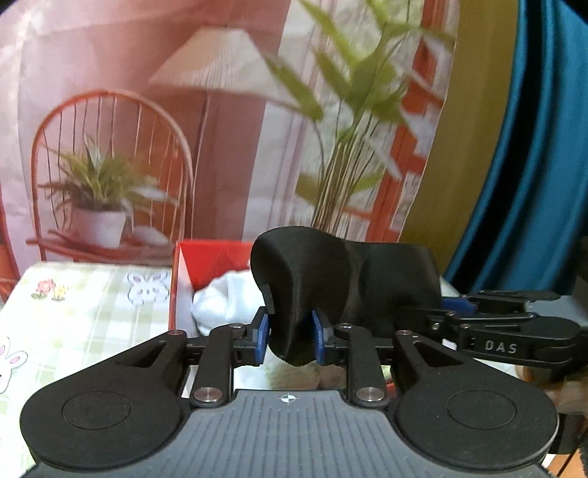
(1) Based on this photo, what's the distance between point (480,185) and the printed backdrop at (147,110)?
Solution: About 835 millimetres.
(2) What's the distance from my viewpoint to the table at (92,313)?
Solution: About 326 millimetres.
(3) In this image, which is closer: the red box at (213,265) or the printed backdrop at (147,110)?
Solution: The red box.
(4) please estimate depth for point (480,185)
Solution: About 625 millimetres.
